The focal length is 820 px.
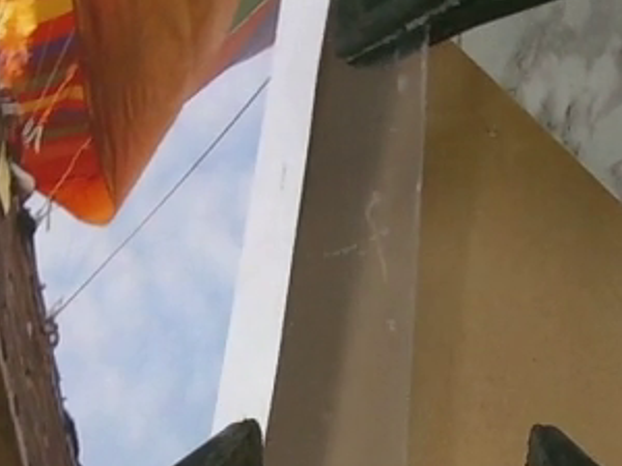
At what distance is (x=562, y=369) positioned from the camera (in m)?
0.25

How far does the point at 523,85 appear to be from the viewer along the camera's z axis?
0.910 feet

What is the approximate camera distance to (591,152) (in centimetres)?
26.8

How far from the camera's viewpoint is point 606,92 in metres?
0.27

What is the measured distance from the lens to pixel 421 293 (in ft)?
0.86

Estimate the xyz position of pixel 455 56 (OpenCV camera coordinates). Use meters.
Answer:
(0.049, -0.059, 0.280)

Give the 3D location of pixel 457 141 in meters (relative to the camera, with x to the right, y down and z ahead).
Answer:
(0.049, -0.030, 0.272)

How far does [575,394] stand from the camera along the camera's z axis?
246mm

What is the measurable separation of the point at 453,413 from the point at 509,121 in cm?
9.9

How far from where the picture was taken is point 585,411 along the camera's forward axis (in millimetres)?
244

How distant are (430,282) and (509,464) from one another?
6.4cm

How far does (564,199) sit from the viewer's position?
0.26 meters

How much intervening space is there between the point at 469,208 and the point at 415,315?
0.04 m

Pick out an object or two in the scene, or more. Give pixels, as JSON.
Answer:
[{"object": "clear sheet", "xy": [351, 456]}]

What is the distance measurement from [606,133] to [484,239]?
56 millimetres
